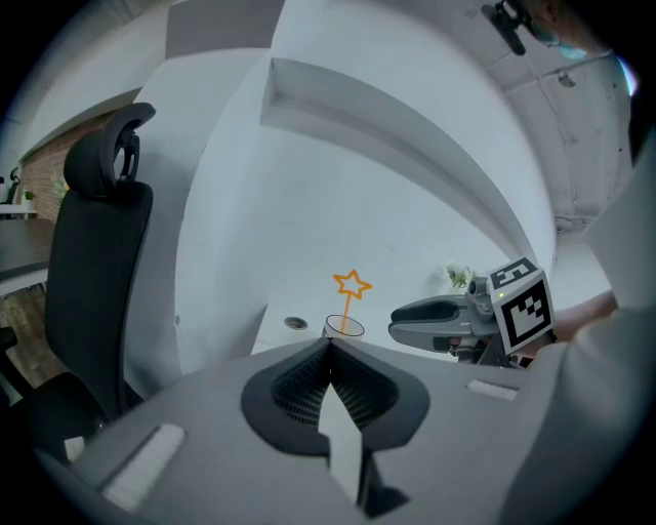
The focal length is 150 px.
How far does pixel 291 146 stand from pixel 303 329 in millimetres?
551

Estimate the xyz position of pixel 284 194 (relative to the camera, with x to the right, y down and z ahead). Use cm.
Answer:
(-13.3, -20.5, 43.9)

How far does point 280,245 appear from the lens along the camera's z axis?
460 mm

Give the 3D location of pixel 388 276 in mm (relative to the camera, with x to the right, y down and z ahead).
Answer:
(226, 56, 553)

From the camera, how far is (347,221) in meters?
0.491

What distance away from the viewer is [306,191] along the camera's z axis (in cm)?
45.1

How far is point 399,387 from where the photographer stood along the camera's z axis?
0.049m

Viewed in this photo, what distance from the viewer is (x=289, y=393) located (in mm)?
61

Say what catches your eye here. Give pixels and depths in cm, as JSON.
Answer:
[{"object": "star", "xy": [351, 284], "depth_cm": 52.6}, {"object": "cup", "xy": [343, 327], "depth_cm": 28.9}]

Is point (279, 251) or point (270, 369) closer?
point (270, 369)

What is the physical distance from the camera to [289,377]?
62 millimetres

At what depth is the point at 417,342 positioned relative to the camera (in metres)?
0.163

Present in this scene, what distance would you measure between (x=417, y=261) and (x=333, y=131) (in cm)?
57.4

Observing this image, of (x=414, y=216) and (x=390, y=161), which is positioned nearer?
(x=390, y=161)

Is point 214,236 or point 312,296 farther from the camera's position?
point 312,296

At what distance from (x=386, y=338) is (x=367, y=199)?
18.32 inches

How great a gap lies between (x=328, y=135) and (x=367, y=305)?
611 mm

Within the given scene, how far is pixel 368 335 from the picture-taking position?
0.446m
